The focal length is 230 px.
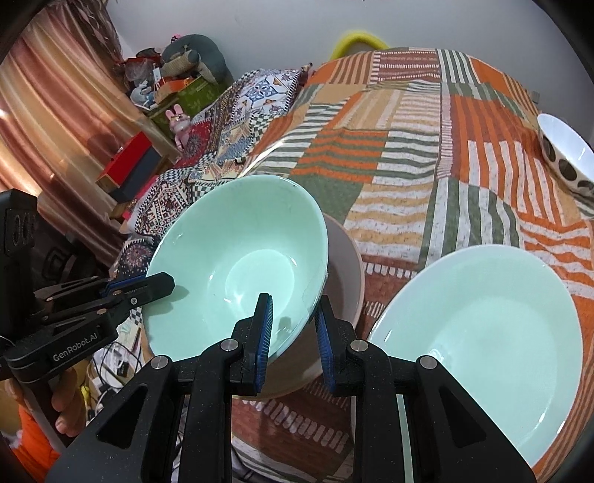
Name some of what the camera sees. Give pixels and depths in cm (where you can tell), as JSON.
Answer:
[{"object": "mint-green plate", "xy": [483, 334]}, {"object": "large mint-green bowl", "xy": [238, 260], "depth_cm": 18.4}, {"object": "beige bowl", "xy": [347, 268], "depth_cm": 14.4}]

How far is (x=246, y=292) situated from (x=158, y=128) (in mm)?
1684

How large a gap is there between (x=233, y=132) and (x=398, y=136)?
1.747 ft

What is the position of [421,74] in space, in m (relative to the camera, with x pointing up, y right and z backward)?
(0.430, 0.328, -0.380)

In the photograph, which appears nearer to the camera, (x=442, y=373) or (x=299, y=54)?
(x=442, y=373)

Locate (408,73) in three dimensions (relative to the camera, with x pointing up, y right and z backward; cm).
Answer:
(44.8, 30.5, -40.8)

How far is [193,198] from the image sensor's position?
59.4cm

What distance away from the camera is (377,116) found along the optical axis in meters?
0.31

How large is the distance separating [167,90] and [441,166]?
1.47 m

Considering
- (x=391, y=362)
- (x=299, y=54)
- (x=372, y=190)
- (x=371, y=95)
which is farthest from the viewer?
(x=299, y=54)

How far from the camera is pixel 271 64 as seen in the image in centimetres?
117.5

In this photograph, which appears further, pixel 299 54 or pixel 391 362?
pixel 299 54

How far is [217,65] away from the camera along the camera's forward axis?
1106 mm

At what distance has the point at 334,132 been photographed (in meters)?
0.33

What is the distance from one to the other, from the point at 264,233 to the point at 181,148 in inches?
36.79

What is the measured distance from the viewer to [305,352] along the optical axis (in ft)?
0.41

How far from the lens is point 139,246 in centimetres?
55.9

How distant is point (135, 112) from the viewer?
1.12 metres
